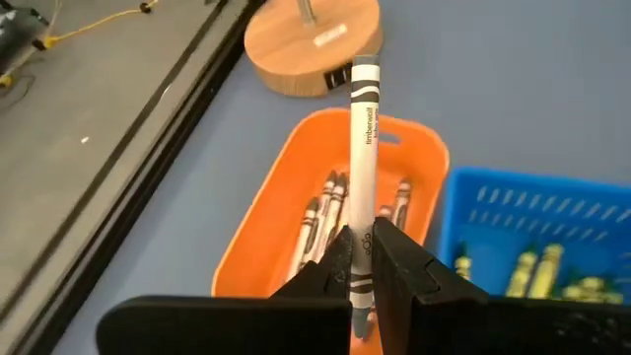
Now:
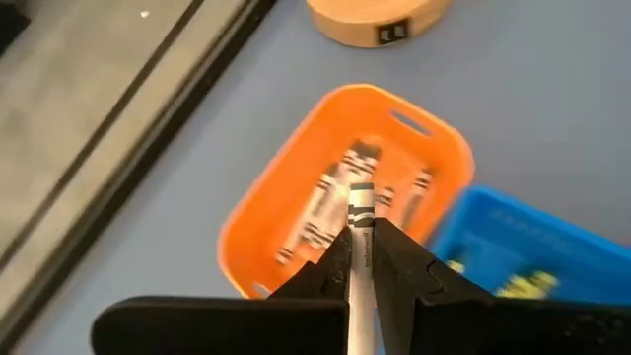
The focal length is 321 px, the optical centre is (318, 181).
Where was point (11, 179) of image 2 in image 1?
out of view
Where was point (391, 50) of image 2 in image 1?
[341, 93]
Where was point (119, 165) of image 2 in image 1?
[74, 256]
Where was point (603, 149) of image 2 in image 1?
[546, 130]
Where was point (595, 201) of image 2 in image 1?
[559, 172]
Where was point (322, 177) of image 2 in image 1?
[306, 213]
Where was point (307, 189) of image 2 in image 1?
[293, 230]
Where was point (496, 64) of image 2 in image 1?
[434, 86]
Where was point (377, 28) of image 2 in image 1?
[325, 75]
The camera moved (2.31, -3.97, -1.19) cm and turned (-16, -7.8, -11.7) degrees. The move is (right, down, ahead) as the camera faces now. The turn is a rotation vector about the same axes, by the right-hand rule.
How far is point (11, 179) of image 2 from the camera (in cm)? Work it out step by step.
In image 1: out of view, so can't triangulate
Depth by eye ≈ 167.9 cm
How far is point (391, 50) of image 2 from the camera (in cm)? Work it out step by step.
In image 1: (341, 93)
Lens distortion: small
Corrected for the turn = (341, 93) rotated by (16, 7.8, 11.7) degrees = (422, -5)
Parallax in y = -5 − 50 = -55 px
Pixels from centre = -5 − 181 = -186 px
Depth = (focal length × move down − pixels from centre × move ahead) ÷ parallax = (321 × (-3.97) − (-186) × (-1.19)) ÷ (-55) = (-1274.37 − 221.34) ÷ (-55) = -1495.71 ÷ (-55) = 27.2 cm
